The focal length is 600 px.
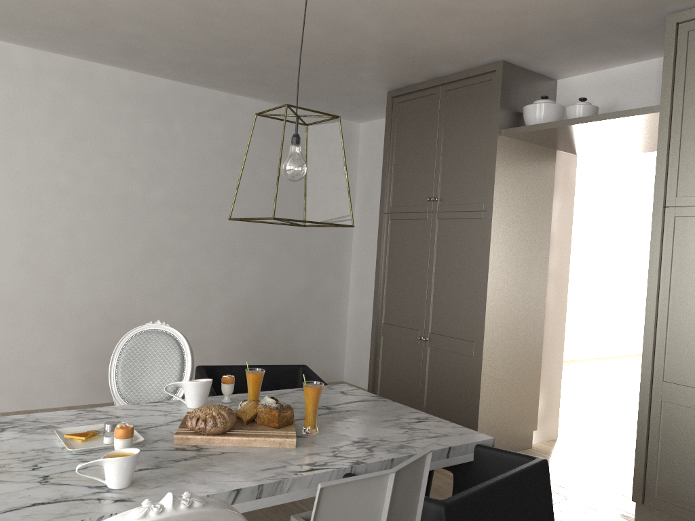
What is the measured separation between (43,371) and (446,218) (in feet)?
9.41

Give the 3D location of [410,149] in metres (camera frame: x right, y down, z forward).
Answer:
(0.44, -0.77, 4.19)

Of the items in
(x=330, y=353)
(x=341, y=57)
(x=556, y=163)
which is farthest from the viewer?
(x=330, y=353)

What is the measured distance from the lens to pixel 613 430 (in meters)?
4.45

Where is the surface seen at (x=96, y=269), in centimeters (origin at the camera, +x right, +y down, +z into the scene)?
(-175, 6, 421)

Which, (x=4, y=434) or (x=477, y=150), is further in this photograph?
(x=477, y=150)

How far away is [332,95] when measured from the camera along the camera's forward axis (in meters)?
4.59

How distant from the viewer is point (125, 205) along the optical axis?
4304mm

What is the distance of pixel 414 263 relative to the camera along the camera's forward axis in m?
4.11

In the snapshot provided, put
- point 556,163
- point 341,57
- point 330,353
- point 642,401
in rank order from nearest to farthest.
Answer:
point 642,401 < point 341,57 < point 556,163 < point 330,353

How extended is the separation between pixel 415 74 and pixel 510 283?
58.6 inches

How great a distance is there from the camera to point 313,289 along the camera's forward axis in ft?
17.4

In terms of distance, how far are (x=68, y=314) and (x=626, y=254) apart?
7165 mm

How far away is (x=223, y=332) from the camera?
189 inches

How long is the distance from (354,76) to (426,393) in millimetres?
2170

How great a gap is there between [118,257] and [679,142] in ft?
11.6

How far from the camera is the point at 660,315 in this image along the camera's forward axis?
2757 millimetres

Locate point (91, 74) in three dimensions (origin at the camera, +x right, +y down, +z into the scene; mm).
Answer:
(-1756, -1272, 4125)

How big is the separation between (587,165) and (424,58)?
4.76 meters

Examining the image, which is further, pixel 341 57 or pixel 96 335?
pixel 96 335

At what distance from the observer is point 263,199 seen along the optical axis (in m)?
4.96

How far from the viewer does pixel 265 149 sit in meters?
4.95

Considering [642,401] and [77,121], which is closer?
[642,401]
